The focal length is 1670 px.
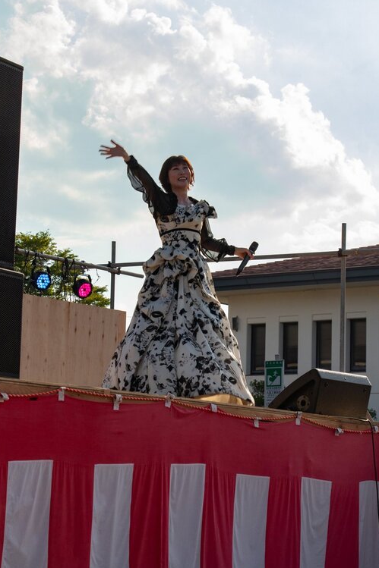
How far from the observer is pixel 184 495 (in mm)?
9153

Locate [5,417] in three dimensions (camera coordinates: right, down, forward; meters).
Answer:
(-0.86, 0.62, 7.80)

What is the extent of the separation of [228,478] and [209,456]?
26cm

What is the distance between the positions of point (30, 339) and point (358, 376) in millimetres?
6064

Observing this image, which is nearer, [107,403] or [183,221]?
[107,403]

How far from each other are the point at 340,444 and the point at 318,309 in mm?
39965

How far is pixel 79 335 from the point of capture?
1871cm

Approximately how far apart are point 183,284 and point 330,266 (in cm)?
3874

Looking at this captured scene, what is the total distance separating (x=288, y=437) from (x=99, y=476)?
2299mm

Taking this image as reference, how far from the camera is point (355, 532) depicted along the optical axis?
445 inches

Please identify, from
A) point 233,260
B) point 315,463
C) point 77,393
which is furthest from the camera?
point 233,260

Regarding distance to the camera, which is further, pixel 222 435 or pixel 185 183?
pixel 185 183

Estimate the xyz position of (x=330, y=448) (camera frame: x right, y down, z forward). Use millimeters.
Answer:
(934, 1089, 11066)

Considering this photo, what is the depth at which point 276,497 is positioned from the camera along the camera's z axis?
33.5ft

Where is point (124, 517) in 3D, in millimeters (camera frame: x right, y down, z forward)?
(-335, 1199, 8578)

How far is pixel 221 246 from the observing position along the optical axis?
12294 mm

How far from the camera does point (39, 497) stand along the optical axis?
795cm

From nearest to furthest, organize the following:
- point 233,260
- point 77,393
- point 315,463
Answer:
point 77,393, point 315,463, point 233,260

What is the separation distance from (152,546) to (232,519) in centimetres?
99

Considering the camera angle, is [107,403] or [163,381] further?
[163,381]

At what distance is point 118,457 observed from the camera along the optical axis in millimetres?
8610

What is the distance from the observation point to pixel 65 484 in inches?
320

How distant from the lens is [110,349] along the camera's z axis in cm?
1944
